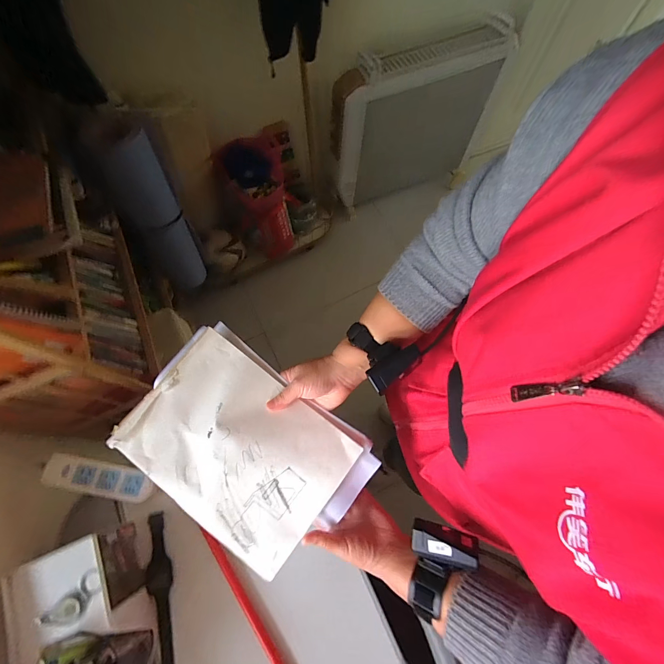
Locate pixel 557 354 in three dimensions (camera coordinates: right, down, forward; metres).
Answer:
(0.135, 0.014, 0.197)

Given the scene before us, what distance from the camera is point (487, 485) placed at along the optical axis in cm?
25.6

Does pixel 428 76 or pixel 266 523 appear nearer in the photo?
pixel 266 523

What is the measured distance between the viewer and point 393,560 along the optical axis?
38.7 centimetres

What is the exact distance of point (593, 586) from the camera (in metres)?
0.192

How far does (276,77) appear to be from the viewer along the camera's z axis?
3.434 ft

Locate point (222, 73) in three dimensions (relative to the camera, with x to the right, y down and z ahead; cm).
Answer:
(-35.1, -82.7, 105.0)

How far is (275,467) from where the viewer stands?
41.1 centimetres

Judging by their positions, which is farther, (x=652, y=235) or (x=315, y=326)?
(x=315, y=326)

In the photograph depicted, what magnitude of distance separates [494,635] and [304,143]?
1483 mm

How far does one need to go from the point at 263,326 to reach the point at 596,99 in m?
1.311

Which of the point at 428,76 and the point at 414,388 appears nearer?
the point at 414,388

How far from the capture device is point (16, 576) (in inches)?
18.47

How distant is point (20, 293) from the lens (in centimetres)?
49.7

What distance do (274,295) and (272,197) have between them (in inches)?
17.67

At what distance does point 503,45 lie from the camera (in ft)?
3.894

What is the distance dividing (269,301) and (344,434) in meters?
1.152

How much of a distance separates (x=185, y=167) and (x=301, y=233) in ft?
1.840

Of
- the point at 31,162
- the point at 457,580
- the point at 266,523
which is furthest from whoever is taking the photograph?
the point at 31,162

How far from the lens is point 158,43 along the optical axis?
1.009 m

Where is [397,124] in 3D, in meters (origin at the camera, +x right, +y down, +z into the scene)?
(0.267, -0.844, 1.334)

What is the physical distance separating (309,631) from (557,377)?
623 millimetres

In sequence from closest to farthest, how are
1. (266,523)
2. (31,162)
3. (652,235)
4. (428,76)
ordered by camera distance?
(652,235) → (266,523) → (31,162) → (428,76)
